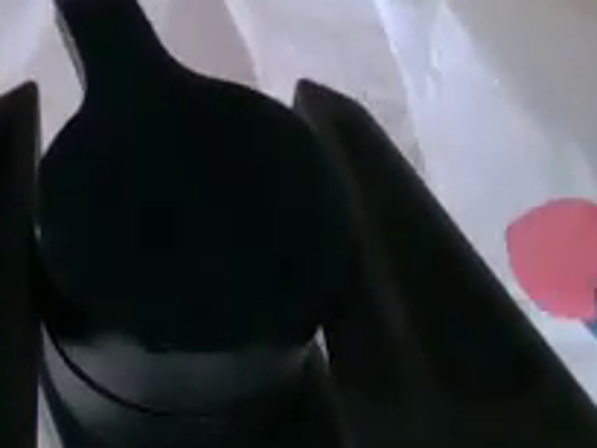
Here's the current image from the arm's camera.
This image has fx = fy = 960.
Query: For this image, determine the depth of the spot at pixel (528, 132). Report lengths in inches.
Result: That's 8.0 in.
Query: Can you measure the spot at pixel (190, 27) to the spot at pixel (583, 141)? Report lengths in inches.
Result: They're about 6.1 in apart.
Query: Tell me the distance from the viewpoint to the spot at pixel (479, 173). Report lengths in inches.
Result: It's roughly 8.2 in from the lens.
Query: Estimate the camera's range to the spot at pixel (190, 27). Report lengths in inches.
Result: About 12.5 in.
